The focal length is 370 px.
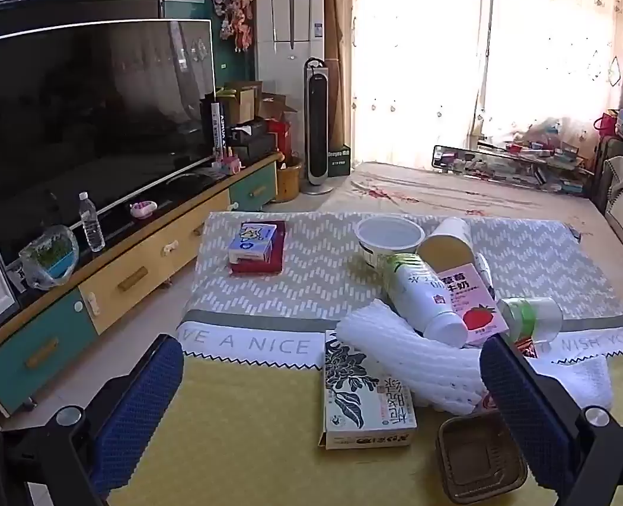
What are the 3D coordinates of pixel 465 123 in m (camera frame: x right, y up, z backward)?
(1.218, 1.027, -2.598)

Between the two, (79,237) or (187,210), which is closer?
(79,237)

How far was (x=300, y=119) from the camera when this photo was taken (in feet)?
8.164

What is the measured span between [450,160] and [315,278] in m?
2.422

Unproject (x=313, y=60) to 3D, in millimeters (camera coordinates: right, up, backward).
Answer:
(7, 1329, -2277)

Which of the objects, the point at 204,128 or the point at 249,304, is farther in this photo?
the point at 204,128

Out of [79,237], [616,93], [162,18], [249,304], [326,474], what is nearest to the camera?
[326,474]

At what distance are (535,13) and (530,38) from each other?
22.4 cm

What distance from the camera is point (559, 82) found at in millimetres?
2108

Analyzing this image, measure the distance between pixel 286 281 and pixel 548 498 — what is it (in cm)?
39.1

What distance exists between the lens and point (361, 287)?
461 mm

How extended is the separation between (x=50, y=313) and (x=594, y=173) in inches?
128.53

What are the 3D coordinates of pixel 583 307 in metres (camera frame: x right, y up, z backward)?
(0.371, -0.079, -0.396)

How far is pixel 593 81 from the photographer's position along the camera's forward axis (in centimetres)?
196.8

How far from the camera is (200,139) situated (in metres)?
2.005

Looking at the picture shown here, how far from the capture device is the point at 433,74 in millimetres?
2507

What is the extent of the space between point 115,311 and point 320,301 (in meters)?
1.186

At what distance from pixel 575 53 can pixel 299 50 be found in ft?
7.052

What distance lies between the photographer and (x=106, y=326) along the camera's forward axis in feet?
4.152

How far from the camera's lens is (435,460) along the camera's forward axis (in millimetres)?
253

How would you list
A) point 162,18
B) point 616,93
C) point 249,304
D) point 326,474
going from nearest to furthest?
point 326,474 → point 249,304 → point 162,18 → point 616,93

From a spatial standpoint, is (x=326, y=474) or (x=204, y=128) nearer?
(x=326, y=474)

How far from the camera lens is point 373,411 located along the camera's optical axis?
270 mm
